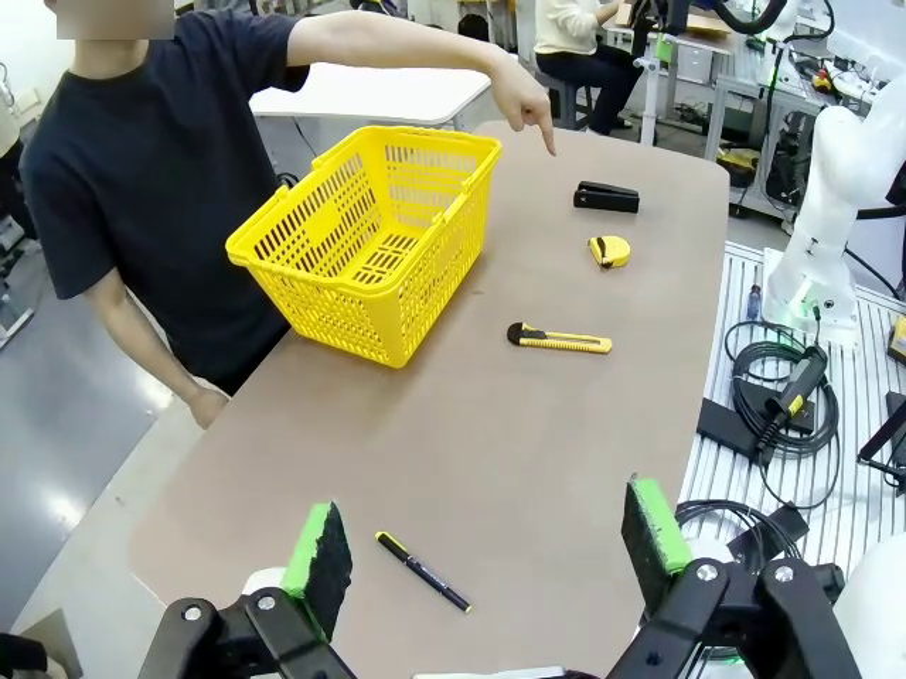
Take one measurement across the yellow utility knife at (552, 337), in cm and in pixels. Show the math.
True size ≈ 14.3 cm
Edge pixels: (507, 333), (610, 343)
Size in pixels = √((610 − 507)² + (343 − 333)²) = 103 px
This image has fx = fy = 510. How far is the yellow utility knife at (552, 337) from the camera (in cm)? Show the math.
Depth = focal length × true size / size in pixels = 510 × 14.3 / 103 = 70.8 cm
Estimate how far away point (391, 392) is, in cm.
67.1
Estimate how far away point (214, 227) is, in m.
0.708
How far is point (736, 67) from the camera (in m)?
1.823
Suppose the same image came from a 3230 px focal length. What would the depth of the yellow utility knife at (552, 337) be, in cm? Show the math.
Depth = focal length × true size / size in pixels = 3230 × 14.3 / 103 = 448.4 cm
